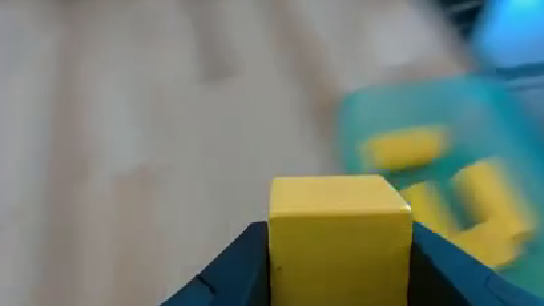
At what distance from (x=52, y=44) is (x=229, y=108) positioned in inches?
7.73

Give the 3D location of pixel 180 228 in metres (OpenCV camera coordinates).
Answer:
(-0.065, 0.054, 0.309)

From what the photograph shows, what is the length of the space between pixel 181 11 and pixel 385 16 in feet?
0.714

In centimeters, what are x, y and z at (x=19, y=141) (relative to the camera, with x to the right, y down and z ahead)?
(-20.6, -0.9, 35.7)

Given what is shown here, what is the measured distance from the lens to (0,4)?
18.47 inches

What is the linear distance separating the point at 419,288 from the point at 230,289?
0.037 m

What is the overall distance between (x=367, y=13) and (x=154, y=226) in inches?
12.47

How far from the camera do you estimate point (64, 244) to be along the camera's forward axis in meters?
0.301

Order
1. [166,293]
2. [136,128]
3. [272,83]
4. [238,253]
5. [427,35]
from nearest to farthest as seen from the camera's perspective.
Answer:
1. [238,253]
2. [166,293]
3. [136,128]
4. [272,83]
5. [427,35]

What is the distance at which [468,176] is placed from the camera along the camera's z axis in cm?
31.3

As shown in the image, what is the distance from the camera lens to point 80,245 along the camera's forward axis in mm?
301

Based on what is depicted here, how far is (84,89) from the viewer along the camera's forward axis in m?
0.393

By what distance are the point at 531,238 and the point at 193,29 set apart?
0.357m

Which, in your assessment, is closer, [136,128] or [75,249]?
[75,249]

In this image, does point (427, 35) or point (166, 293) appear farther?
point (427, 35)

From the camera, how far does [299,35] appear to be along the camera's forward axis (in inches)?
17.42

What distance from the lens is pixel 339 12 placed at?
46.7 centimetres

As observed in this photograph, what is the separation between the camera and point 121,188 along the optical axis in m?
0.329

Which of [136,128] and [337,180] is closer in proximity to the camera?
[337,180]

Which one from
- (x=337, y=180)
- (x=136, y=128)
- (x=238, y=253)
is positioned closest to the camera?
(x=238, y=253)

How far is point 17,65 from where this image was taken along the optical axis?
1.351 feet

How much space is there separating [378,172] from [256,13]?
0.769 feet

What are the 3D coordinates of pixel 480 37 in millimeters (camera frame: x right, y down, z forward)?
(220, -121, 447)
